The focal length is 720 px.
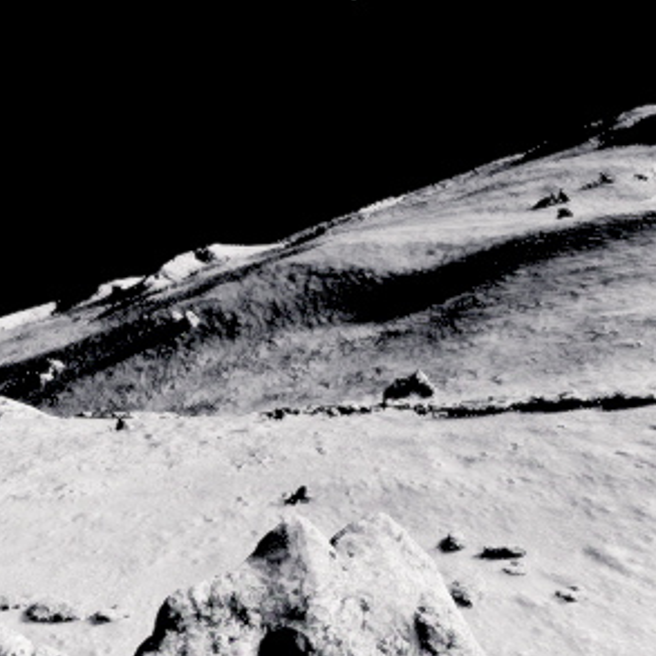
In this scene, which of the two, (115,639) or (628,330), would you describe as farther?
(628,330)

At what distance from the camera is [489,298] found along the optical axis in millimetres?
78136

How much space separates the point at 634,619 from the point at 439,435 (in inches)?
470

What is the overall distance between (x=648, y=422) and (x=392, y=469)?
749 cm

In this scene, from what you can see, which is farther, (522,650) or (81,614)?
(81,614)

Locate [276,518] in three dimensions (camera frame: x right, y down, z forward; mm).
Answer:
(-1087, 4090, 16641)

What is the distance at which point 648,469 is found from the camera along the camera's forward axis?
16982 millimetres

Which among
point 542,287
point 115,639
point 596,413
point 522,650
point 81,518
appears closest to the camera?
point 522,650

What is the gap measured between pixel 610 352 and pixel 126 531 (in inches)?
1346

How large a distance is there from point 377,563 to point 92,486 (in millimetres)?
15146

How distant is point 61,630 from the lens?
11450mm

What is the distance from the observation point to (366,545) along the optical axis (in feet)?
25.7

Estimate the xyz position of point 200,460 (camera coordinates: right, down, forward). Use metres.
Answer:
(-3.95, 4.00, 23.50)

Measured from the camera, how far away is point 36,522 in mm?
17588

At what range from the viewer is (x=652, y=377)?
36.1 metres

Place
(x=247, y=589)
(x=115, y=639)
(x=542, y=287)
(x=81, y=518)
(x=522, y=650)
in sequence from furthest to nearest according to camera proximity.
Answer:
(x=542, y=287) → (x=81, y=518) → (x=115, y=639) → (x=522, y=650) → (x=247, y=589)

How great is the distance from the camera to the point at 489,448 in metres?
20.3

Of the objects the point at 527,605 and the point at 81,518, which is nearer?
the point at 527,605

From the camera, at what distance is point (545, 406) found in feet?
83.1

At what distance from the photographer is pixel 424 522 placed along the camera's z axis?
15513 millimetres

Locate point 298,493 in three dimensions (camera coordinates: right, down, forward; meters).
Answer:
(-0.64, 3.82, 17.80)

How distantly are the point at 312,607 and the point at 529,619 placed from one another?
5544 mm

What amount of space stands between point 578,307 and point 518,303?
10.6 m
